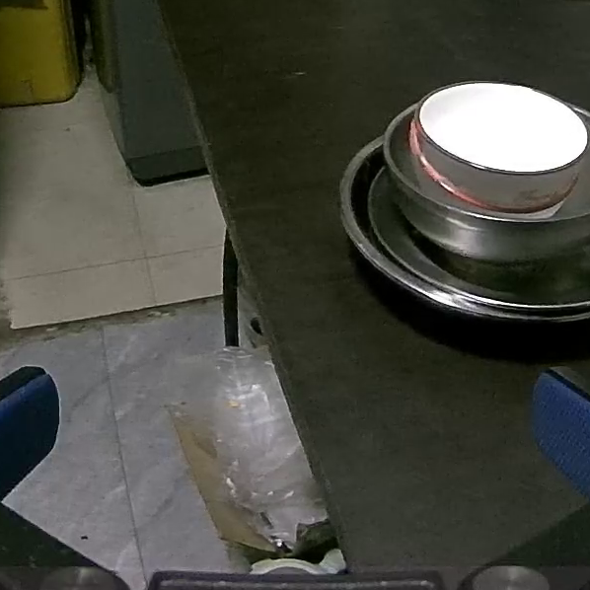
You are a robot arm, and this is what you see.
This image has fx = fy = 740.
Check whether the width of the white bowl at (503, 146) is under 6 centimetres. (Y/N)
N
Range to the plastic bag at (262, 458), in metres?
0.723 metres
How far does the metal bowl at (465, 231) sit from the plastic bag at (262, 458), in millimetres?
488 millimetres
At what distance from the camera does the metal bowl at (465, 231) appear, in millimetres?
323 millimetres
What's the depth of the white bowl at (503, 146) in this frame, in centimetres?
33.2 centimetres
